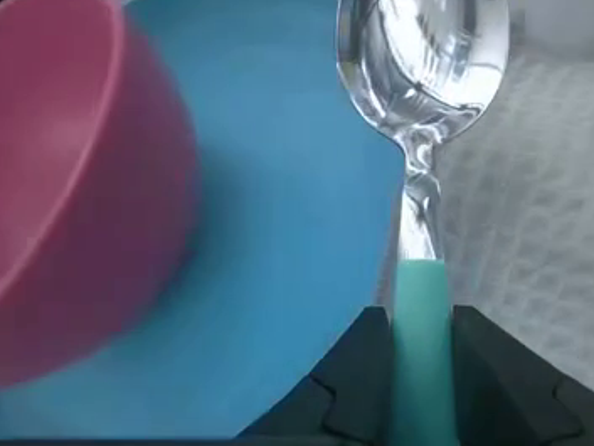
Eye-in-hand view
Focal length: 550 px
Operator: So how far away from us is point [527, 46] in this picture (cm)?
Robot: About 19.2 cm.
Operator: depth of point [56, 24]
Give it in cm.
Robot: Maybe 22.0 cm.
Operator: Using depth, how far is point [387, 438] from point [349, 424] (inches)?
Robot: My estimate is 0.9 in.
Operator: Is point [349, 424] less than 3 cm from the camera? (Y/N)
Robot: N.
